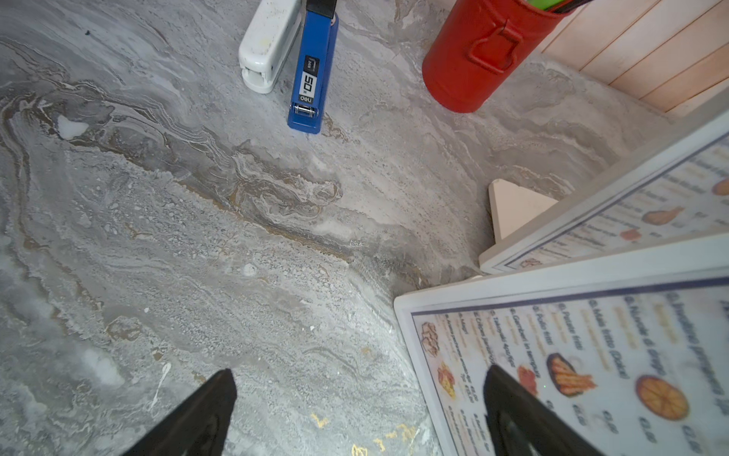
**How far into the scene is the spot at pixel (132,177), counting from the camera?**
21.0cm

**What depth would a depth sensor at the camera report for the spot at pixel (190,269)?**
20.6cm

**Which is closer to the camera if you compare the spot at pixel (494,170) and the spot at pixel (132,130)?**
The spot at pixel (132,130)

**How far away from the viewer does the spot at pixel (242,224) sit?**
22.2cm

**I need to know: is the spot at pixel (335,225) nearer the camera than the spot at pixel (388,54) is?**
Yes

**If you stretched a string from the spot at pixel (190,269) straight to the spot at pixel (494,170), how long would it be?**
32.8cm

